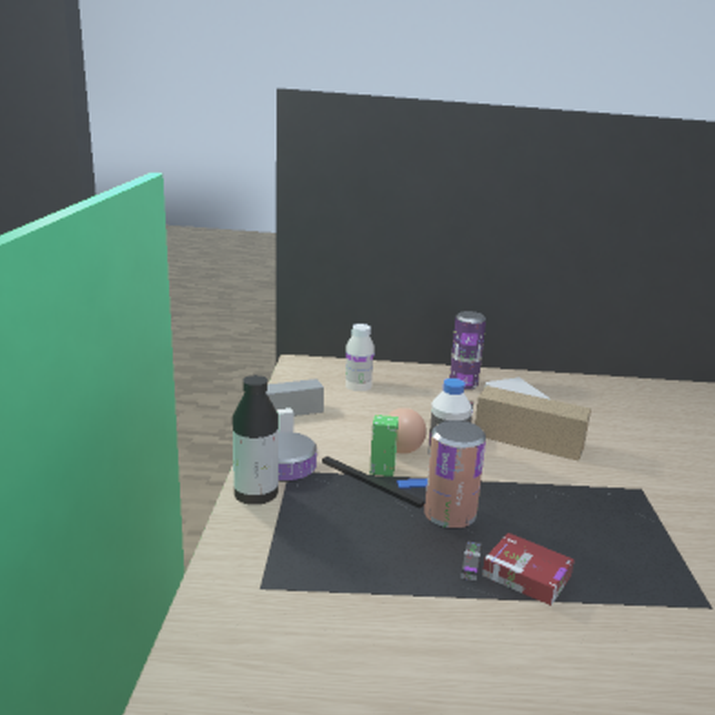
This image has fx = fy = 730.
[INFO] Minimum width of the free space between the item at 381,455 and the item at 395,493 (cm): 1.1
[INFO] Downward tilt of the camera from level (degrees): 22
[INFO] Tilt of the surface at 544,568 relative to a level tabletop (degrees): 0
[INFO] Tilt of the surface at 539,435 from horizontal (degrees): 90
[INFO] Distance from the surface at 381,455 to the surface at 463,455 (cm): 17.2
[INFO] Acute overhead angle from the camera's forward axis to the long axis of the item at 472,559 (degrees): 13
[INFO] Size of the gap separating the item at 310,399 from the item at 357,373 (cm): 8.2
